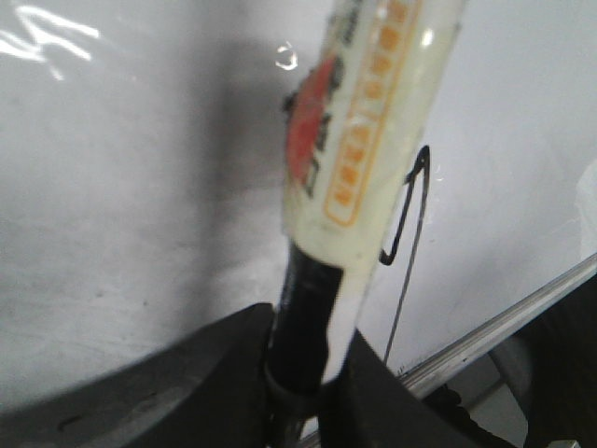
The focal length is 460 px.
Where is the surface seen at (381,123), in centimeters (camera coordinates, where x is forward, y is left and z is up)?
(7.0, -1.3, 1.2)

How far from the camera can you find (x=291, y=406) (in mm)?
81

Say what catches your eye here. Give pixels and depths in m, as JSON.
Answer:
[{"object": "marker", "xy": [364, 131], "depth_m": 0.071}]

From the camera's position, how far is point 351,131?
0.235 feet

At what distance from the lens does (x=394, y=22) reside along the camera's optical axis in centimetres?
6.6

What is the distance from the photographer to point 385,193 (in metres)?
0.075

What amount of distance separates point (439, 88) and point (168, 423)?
141 millimetres

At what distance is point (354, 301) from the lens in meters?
0.083

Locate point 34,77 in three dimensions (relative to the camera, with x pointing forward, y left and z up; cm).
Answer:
(9.7, 5.6, 2.7)

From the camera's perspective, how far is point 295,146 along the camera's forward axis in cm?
8.1

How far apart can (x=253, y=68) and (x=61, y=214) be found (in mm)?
71

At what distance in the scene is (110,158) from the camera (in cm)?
11.3

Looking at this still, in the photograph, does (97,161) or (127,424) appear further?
(127,424)

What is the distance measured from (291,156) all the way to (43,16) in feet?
0.198

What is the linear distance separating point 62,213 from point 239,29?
7.5cm

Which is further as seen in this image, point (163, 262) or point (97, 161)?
point (163, 262)

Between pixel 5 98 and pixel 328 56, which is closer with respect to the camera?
pixel 328 56

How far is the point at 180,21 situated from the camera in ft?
0.362
